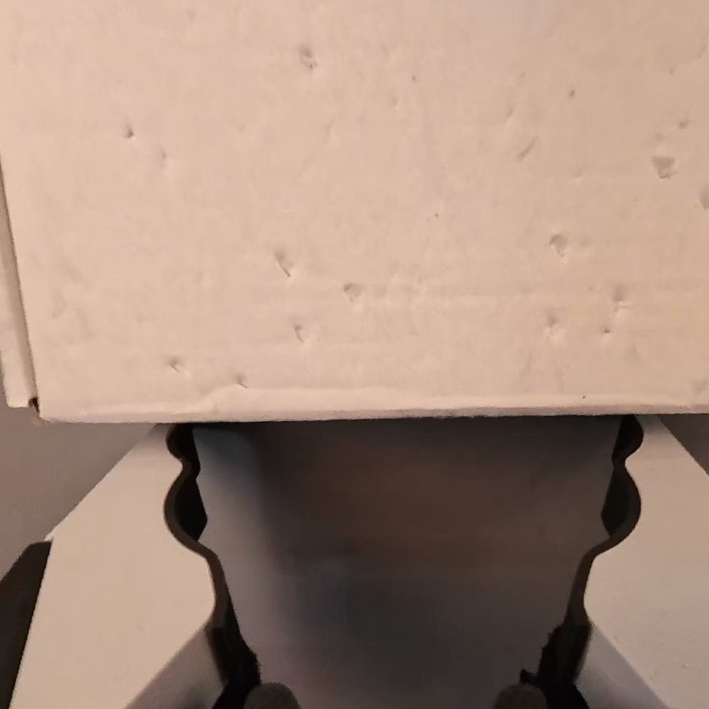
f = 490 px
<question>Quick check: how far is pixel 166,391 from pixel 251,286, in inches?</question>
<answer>1.0in</answer>
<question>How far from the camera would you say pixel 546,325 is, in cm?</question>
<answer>9.0cm</answer>
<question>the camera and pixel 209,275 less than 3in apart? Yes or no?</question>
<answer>No</answer>
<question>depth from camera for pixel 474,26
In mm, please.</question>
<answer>89mm</answer>
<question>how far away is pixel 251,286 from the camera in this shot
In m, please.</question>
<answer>0.096m</answer>
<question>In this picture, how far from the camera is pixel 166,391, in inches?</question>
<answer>3.9in</answer>
